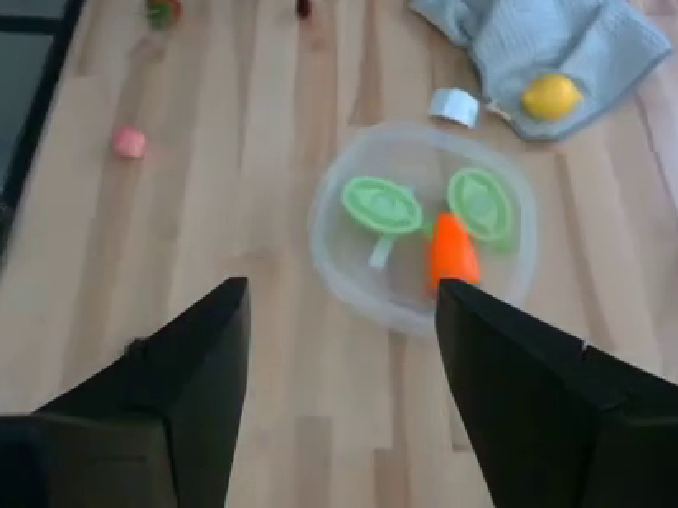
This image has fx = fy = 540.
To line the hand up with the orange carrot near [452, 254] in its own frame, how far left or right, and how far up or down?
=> 10.3cm to the right; 12.6cm down
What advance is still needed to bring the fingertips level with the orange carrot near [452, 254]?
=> 28.7cm
